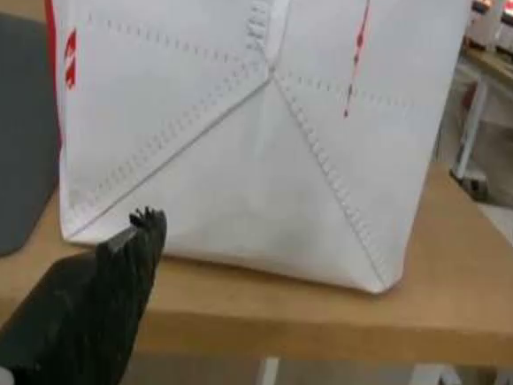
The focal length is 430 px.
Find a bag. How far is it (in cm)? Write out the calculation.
Position in the image: (256, 58)
Edges: (57, 99), (445, 99)
Apparent size = 445 − 57 = 388 px
Physical size ≈ 21.0 cm
Depth = focal length × physical size ÷ apparent size = 430 × 21.0 ÷ 388 = 23.3 cm
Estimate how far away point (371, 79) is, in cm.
22.4
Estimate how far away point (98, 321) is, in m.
0.090
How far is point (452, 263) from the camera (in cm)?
33.4
